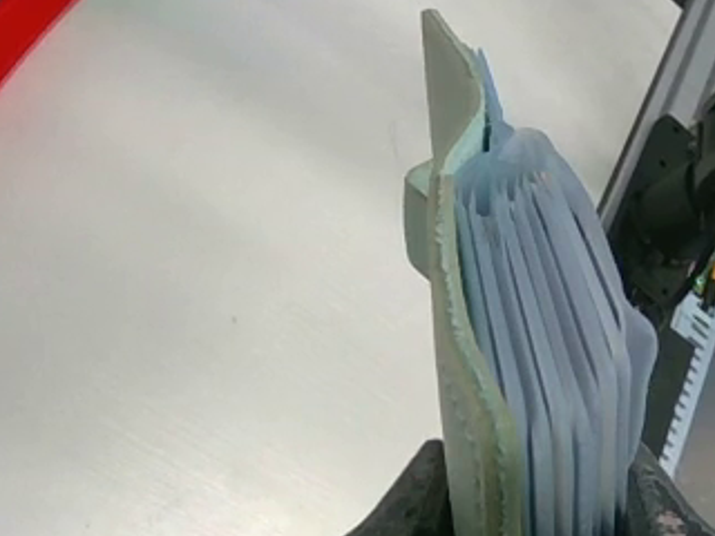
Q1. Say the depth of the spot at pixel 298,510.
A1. 52.4 centimetres.

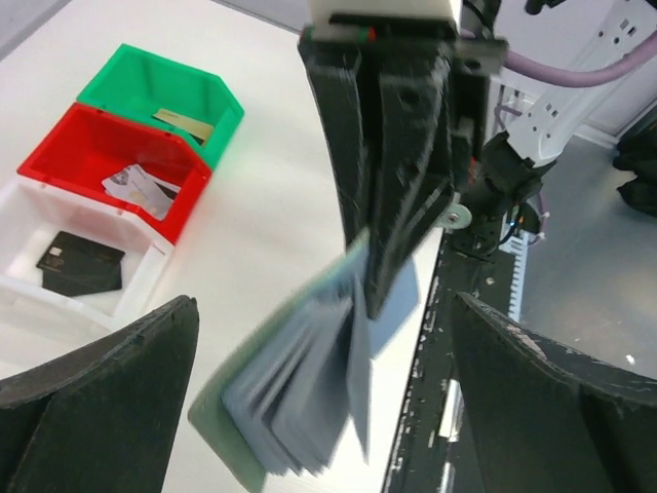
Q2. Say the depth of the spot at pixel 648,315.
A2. 65.7 centimetres.

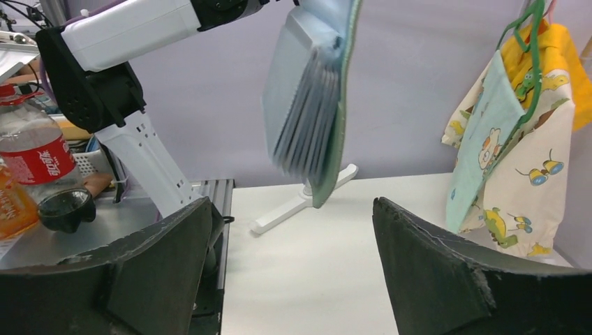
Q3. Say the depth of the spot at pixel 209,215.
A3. 14.3 centimetres.

